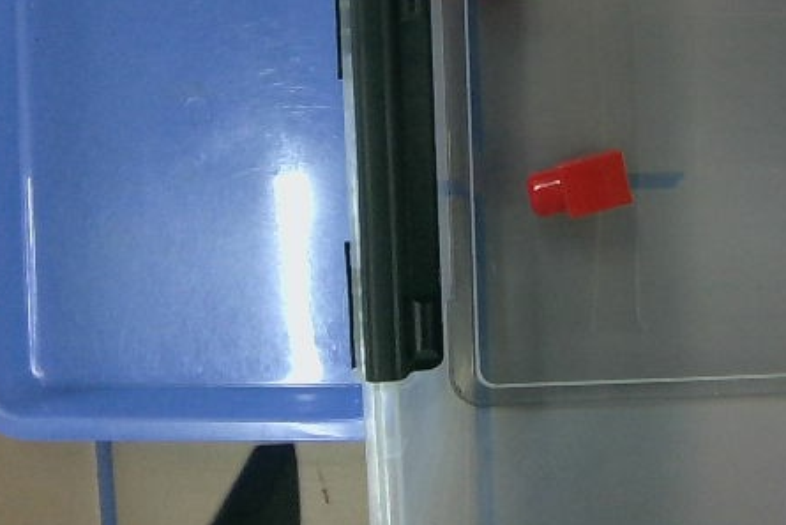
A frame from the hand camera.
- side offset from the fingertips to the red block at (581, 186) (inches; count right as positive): 1.6
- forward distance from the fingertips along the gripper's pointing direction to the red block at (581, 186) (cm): 30.9
